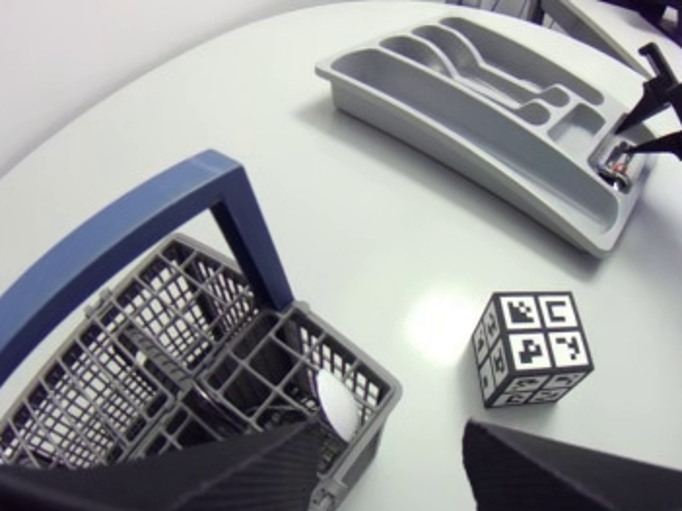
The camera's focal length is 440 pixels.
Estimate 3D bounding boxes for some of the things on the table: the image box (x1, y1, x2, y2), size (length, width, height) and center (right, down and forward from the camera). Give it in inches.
black and white marker cube: [472, 291, 593, 408]; [2.5, 2.5, 2.4]; [4.9, 2.7, 10.9] in

